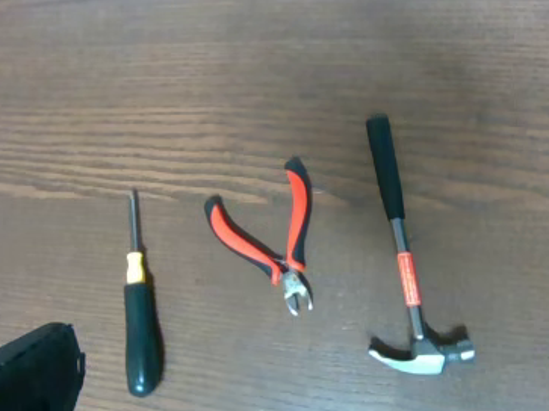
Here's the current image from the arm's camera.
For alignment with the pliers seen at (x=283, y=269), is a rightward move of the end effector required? no
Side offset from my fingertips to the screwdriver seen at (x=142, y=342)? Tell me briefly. It comes to 123 millimeters to the left.
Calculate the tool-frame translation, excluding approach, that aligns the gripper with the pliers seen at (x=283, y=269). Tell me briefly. Go 25 millimeters to the left and 138 millimeters down.
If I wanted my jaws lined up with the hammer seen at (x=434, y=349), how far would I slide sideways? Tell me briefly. It's 74 millimeters to the right.
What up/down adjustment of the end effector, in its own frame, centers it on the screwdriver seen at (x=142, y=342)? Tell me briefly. Move the gripper 179 millimeters down.
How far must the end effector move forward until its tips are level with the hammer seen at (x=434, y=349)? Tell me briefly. About 162 millimeters, forward only.
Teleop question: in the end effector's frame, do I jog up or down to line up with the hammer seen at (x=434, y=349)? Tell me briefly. It's down.
